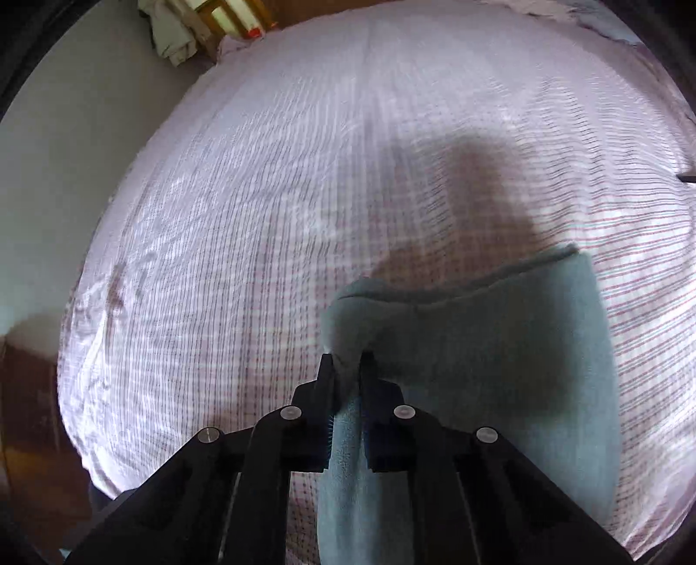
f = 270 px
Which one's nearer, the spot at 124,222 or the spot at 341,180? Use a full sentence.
When the spot at 124,222 and the spot at 341,180 are compared by distance to the camera, the closer is the spot at 341,180.
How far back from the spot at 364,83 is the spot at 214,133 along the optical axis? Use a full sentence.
Seen from the camera, the spot at 214,133 lies further off than the spot at 364,83 by about 12 cm.
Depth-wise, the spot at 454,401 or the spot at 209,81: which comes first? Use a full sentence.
Between the spot at 454,401 and the spot at 209,81, the one that comes first in depth is the spot at 454,401.
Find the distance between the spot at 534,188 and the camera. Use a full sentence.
Relative to the camera, the spot at 534,188 sits at a depth of 17 cm.
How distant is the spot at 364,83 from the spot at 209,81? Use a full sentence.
The 3D distance between the spot at 209,81 and the spot at 364,83 comes to 94 cm.
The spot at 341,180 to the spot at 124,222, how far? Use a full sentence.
distance from the spot at 341,180 to the spot at 124,222 is roughly 57 cm
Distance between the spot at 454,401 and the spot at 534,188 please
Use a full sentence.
The vector from the spot at 454,401 to the spot at 534,188 has a length of 18 cm.
